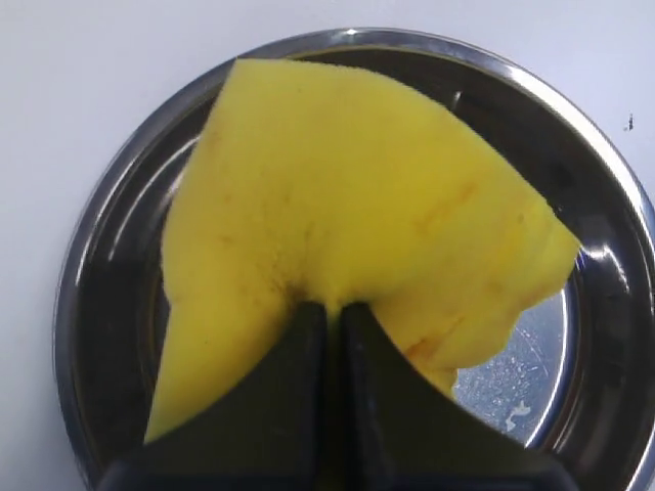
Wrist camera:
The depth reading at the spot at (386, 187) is 13.4 cm.
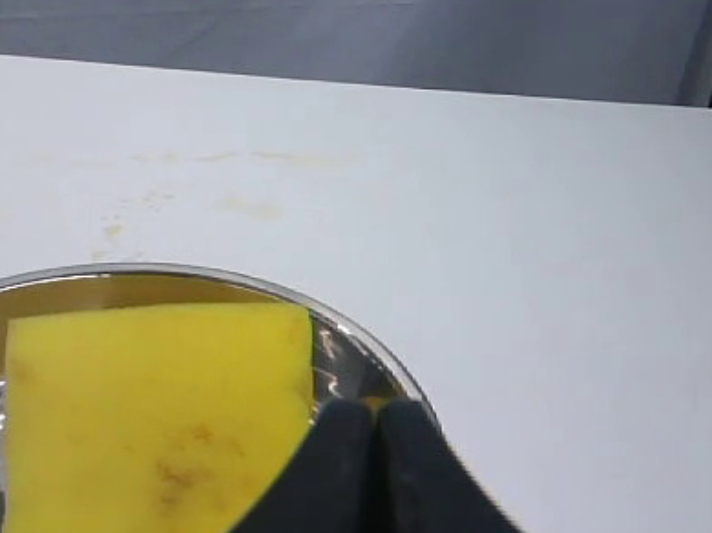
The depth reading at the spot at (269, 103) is 64.0 cm.
